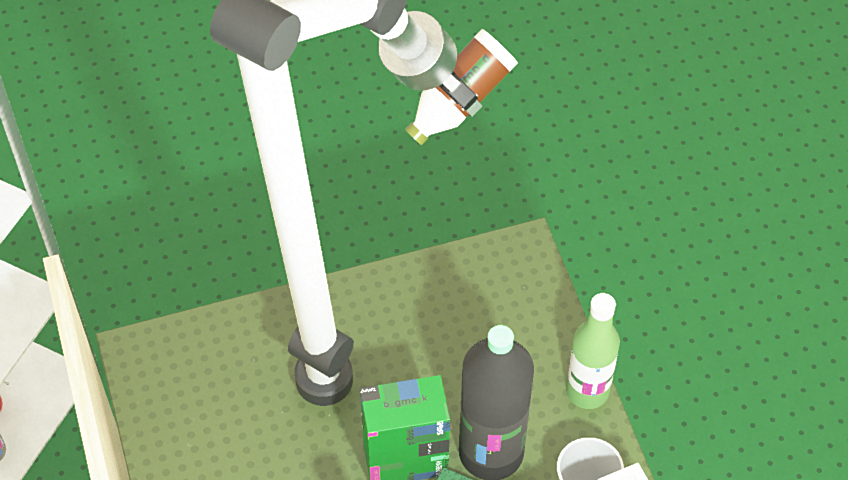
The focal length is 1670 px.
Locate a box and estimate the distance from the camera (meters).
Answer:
[405, 429], 2.079 meters

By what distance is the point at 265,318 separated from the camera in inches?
92.42

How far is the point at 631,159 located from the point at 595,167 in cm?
7.6

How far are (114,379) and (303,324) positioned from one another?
0.340 metres

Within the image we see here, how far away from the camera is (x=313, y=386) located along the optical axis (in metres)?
2.250

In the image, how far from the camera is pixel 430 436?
2109mm

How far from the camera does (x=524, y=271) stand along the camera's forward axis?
2390 mm

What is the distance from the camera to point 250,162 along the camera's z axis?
3346mm

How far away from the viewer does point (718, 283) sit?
3194 millimetres

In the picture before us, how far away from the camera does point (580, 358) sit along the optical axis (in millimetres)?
2170

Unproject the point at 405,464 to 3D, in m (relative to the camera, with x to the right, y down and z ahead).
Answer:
(-0.024, 0.292, 2.164)

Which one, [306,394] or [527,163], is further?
[527,163]

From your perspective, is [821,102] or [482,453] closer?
[482,453]

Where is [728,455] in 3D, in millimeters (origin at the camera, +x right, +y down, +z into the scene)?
(548, 388, 2998)

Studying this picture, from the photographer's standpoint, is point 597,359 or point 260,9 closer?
point 260,9

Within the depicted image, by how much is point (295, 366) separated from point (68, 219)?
1.149 metres

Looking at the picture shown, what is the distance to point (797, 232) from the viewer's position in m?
3.258

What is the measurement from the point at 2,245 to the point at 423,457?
1383mm
